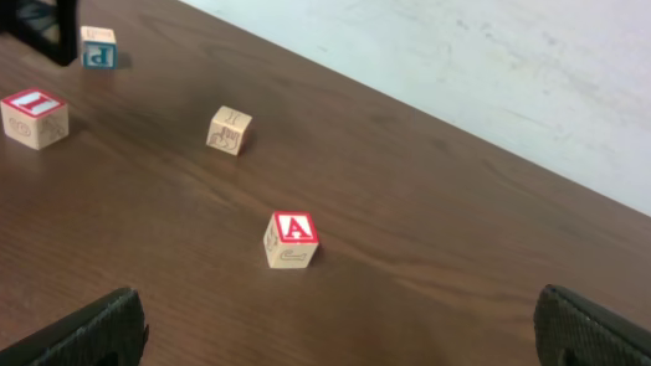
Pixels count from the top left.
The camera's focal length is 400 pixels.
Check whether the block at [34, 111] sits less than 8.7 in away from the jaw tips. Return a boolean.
false
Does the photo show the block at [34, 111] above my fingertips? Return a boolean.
true
